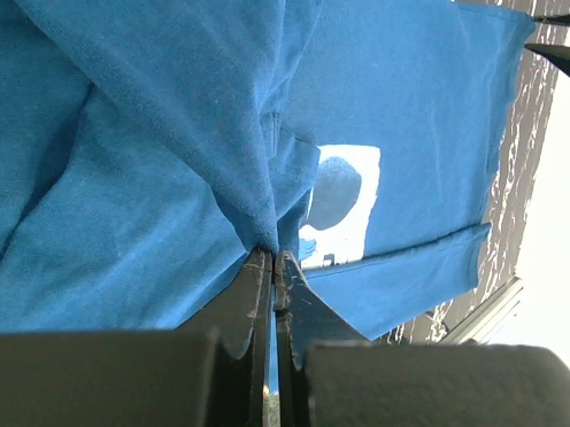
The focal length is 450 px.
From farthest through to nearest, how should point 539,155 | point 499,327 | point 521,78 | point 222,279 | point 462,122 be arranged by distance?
point 499,327
point 539,155
point 521,78
point 462,122
point 222,279

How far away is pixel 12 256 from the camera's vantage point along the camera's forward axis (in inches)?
7.49

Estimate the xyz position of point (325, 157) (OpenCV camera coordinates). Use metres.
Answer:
(0.030, -0.041, 0.328)

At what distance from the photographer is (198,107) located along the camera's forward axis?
0.589 feet

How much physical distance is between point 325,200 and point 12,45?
0.227 meters

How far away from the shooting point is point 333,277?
1.222 feet

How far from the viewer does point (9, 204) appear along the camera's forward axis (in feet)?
0.613

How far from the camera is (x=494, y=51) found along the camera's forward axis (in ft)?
1.547

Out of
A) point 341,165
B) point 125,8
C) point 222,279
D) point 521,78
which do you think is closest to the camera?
point 125,8

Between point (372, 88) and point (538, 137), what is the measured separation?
0.443 m

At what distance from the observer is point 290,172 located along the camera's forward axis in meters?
0.292

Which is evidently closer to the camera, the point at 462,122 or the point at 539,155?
the point at 462,122

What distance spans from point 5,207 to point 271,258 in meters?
0.126

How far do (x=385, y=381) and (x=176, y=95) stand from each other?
6.44 inches

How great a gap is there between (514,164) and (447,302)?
215 millimetres

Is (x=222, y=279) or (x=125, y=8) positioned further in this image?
(x=222, y=279)

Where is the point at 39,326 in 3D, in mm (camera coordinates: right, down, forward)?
(-114, 53, 207)

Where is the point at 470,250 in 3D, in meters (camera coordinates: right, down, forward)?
(0.237, 0.047, 0.574)

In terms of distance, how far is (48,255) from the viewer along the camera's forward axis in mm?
201

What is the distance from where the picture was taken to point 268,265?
0.423 feet

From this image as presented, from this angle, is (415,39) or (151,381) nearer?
(151,381)

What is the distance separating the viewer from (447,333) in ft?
2.048

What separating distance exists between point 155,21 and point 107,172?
72 mm
